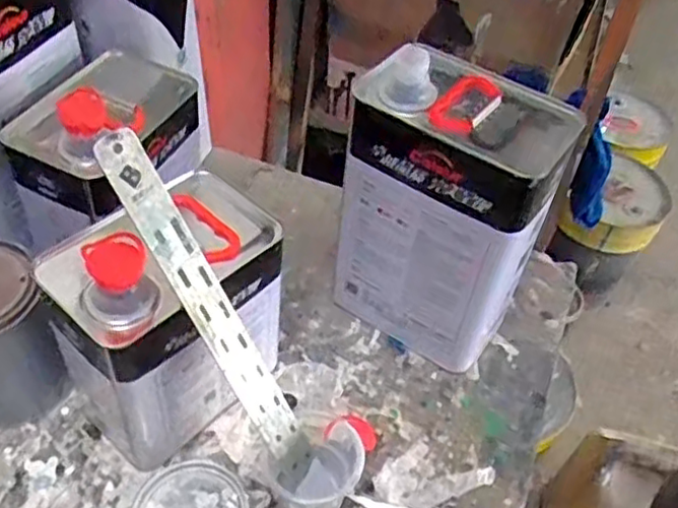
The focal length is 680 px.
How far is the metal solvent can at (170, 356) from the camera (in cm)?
56.2
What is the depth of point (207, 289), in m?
0.490
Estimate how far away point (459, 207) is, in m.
0.583
